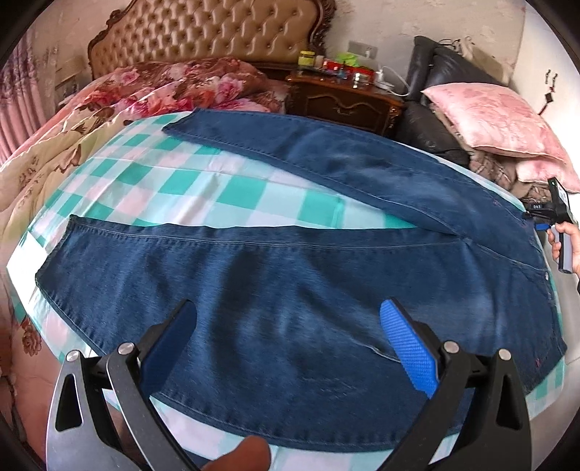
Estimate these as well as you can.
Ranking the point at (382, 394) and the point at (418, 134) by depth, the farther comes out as the point at (418, 134).
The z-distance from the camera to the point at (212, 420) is 13.2 centimeters.
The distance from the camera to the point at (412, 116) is 74.9 centimeters.
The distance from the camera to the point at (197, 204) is 29.3 centimeters.
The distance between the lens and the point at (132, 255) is 22.6 centimeters.
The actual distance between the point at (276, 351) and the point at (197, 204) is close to 22.0 centimeters.
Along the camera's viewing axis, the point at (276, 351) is 17.6 centimeters out.
